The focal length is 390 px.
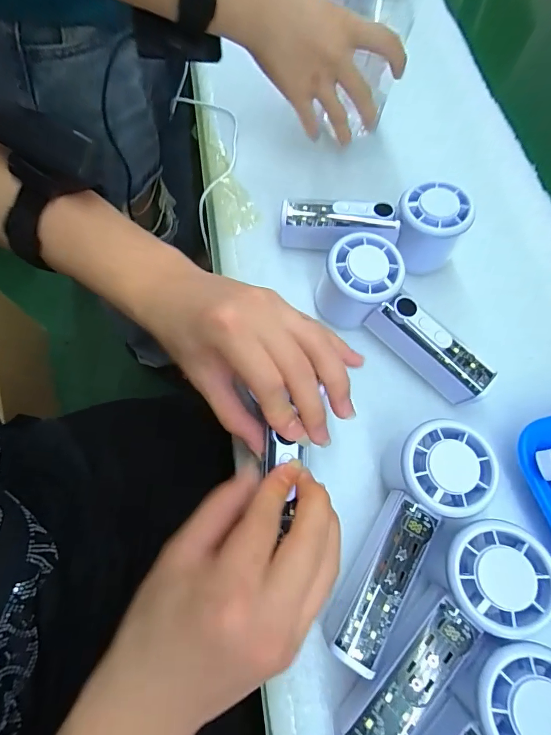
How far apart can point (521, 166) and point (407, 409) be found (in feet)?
0.99

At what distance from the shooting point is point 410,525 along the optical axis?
244mm

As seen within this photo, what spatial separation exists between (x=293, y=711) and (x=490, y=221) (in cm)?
45.8

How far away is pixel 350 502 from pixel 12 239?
0.31 m

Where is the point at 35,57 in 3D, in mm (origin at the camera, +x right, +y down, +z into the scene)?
(-222, -287, 361)

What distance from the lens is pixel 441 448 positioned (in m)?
0.24

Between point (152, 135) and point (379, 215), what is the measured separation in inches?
12.59

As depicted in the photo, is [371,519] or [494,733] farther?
[371,519]

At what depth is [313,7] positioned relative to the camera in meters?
0.29

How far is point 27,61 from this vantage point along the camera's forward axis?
363mm

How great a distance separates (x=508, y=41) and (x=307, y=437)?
48.53 inches

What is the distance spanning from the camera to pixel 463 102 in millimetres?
450

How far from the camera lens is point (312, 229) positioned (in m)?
0.34

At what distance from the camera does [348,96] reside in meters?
0.36

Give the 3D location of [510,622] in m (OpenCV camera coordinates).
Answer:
(0.127, 0.137, 0.215)

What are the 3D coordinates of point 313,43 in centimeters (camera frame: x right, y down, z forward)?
(3.0, -25.2, 30.5)

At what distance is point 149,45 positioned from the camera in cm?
31.6

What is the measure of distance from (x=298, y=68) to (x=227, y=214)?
12.9 cm

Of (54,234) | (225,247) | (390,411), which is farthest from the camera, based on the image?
(225,247)

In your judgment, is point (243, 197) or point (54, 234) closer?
point (54, 234)

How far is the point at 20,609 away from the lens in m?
0.27

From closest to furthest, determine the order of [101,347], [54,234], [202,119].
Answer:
[54,234] < [202,119] < [101,347]

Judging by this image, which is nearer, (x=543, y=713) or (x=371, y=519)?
(x=543, y=713)
